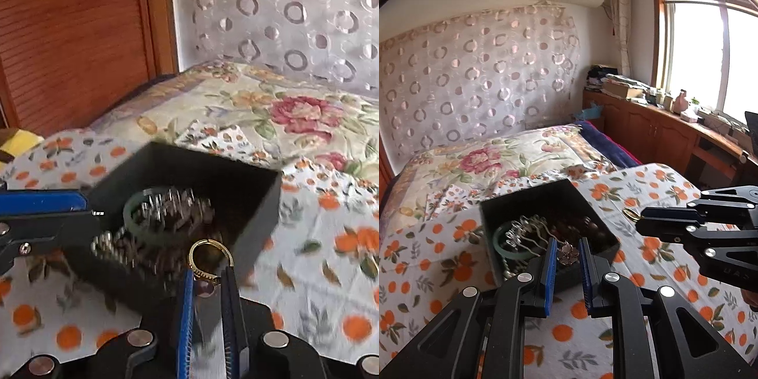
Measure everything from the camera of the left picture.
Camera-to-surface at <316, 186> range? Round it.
0.72 meters
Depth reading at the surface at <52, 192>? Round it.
0.15 meters
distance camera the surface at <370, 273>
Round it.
0.21 meters
